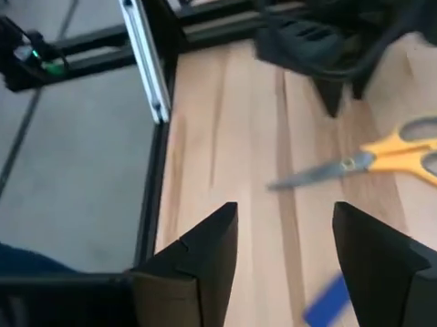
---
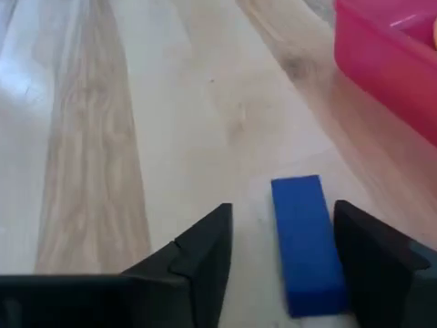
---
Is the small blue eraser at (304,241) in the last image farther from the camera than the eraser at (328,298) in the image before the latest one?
No
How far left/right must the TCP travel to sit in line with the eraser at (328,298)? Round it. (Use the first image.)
5 centimeters right
